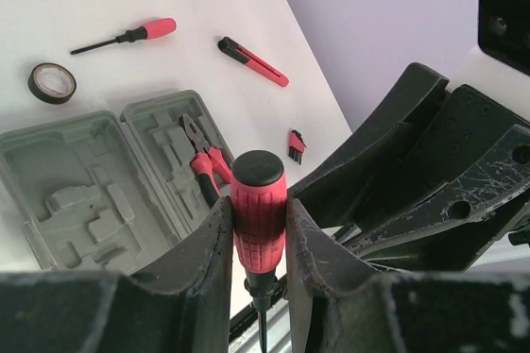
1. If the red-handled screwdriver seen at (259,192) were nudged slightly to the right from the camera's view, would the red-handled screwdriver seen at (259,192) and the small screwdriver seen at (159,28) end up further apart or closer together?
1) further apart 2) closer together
1) further apart
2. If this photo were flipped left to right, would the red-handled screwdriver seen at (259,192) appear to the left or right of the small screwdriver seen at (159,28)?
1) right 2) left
2) left
